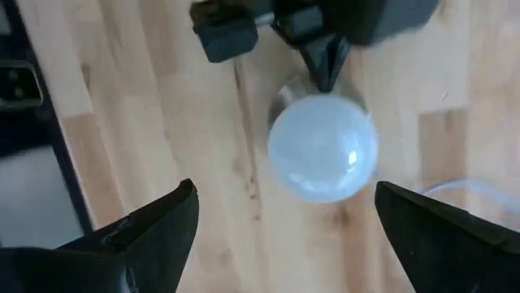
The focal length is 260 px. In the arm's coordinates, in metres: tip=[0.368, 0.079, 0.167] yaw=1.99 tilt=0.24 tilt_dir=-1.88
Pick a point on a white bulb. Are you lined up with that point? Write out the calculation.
White bulb: at (322, 134)
Spot straight below the gripper: (297, 159)
Error right in the image ≈ 0.015 m
Error up in the image ≈ 0.016 m
Image right, in the arm's axes = (cos(yaw), sin(yaw)) = (cos(1.99), sin(1.99)) = (-0.407, 0.913)
Image up, in the arm's axes = (-sin(yaw), cos(yaw)) = (-0.913, -0.407)
Move = error right * image right + error up * image up = 0.015 * (-0.407, 0.913) + 0.016 * (-0.913, -0.407) = (-0.021, 0.007) m
New position = tip + move = (0.368, 0.079) + (-0.021, 0.007) = (0.347, 0.086) m
Length of the move = sqrt((-0.021)^2 + 0.007^2) = 0.022 m
Lined up (within 0.02 m)? 0.022 >= 0.02, so no
